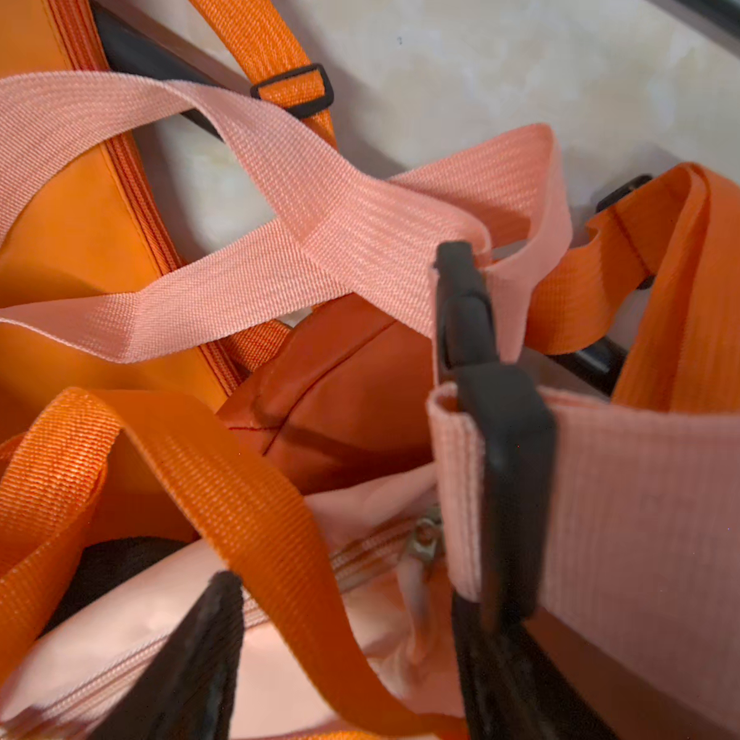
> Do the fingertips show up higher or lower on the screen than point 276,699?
Higher
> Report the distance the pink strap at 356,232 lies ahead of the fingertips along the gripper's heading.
92 mm
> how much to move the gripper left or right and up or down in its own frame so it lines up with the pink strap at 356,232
Right 2 mm and up 58 mm
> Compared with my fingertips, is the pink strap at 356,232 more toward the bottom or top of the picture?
Top
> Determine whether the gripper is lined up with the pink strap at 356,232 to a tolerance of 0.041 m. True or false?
False
